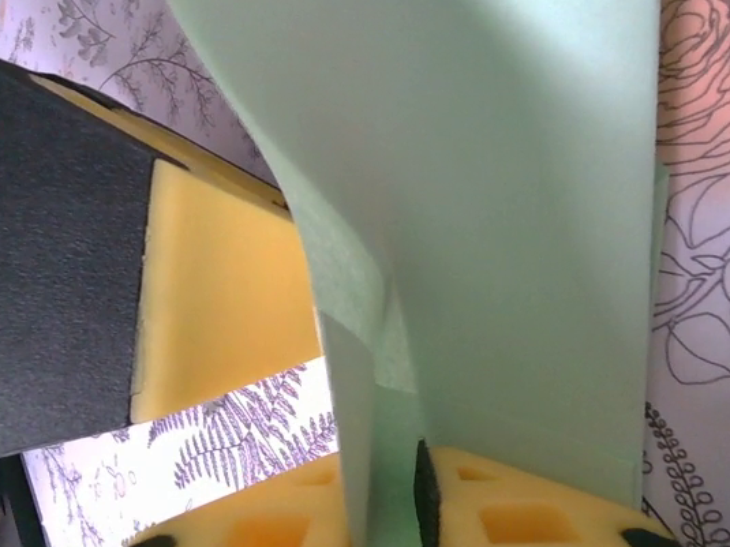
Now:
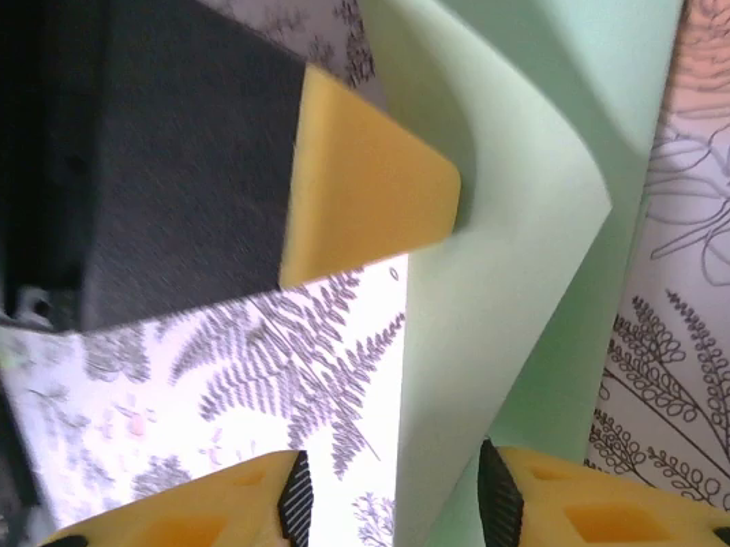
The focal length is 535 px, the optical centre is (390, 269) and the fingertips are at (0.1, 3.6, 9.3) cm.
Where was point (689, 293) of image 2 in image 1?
[653, 392]
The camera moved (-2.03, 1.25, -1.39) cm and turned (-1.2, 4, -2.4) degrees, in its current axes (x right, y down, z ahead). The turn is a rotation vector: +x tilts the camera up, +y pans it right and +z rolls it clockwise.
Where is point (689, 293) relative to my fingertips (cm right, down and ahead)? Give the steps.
Match in image 1: (653, 392)
Lens distortion: small
Without the rotation = (653, 392) rotated by (1.2, -4, 2.4) degrees = (602, 386)
Shift in y = 386 - 293 = 93 px
Pixels from centre = 386 - 269 = 117 px
Depth = (focal length * move down - pixels from centre * move ahead) / shift = (535 * 1.25 - 117 * (-1.39)) / 93 = (668.75 - (-162.63)) / 93 = 831.38 / 93 = 8.9 cm
Right of the camera = (x - centre x) * depth / focal length = (689 - 390) * 8.9 / 535 = 5.0 cm
Down from the camera = (y - centre y) * depth / focal length = (293 - 269) * 8.9 / 535 = 0.4 cm
Offset = (right, down, depth) - fingertips = (5.0, 0.4, 8.9) - (0.1, 3.6, 9.3) = (4.9, -3.2, -0.4) cm
Between the fingers? no
